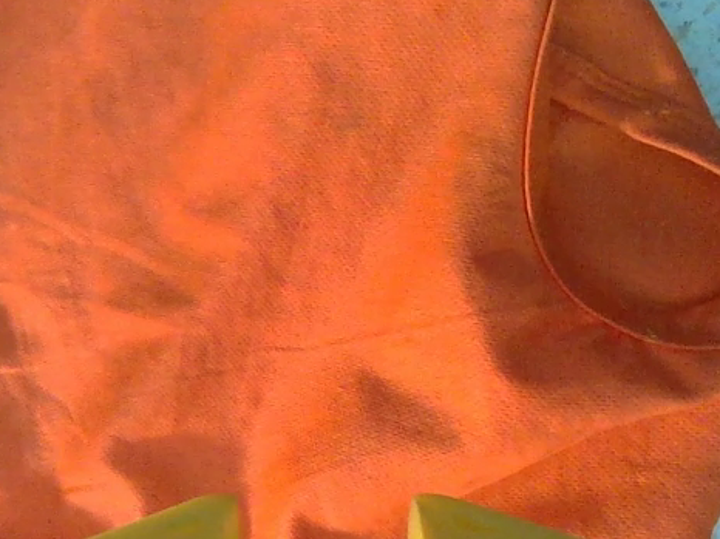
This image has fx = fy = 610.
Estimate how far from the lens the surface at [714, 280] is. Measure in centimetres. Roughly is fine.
17 centimetres
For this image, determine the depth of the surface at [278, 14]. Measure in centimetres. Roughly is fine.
21 centimetres
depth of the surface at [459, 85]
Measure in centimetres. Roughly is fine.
19 centimetres
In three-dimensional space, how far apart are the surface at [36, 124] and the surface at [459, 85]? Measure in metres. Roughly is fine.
0.16 metres
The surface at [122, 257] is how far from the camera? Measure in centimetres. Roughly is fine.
22 centimetres
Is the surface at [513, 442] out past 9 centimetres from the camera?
yep
